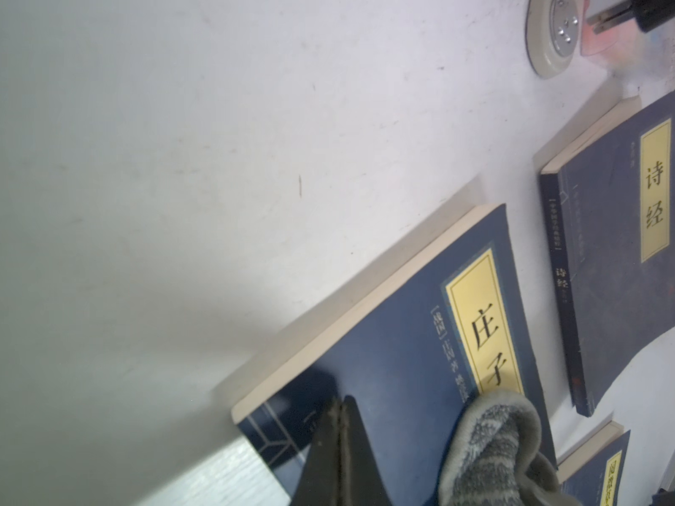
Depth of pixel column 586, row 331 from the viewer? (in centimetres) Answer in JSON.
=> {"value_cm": 18.4}
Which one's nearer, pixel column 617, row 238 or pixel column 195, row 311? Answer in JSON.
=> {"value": "pixel column 195, row 311"}
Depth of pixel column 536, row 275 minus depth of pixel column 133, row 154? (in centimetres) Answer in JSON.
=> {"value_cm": 9.6}
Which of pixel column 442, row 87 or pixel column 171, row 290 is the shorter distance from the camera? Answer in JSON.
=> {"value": "pixel column 171, row 290"}
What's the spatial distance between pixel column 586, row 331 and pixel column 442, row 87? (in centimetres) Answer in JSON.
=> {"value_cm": 18.1}
